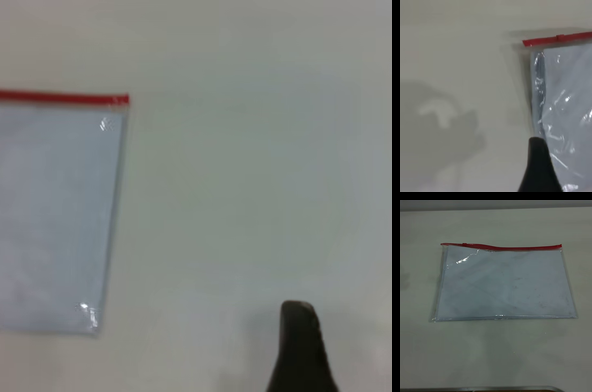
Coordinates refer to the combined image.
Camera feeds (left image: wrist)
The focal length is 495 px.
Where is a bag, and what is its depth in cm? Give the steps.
Pixel: (35, 212)
Opposite edges: (32, 331), (43, 92)
Span in pixels = √((43 - 32)² + (331 - 92)²) = 239 px
Actual span ≈ 23.2 cm
Distance = focal length × actual span / span in pixels = 495 × 23.2 / 239 = 48.1 cm
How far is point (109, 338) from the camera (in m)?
0.440
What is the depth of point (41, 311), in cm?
44.5
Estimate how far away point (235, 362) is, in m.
0.436
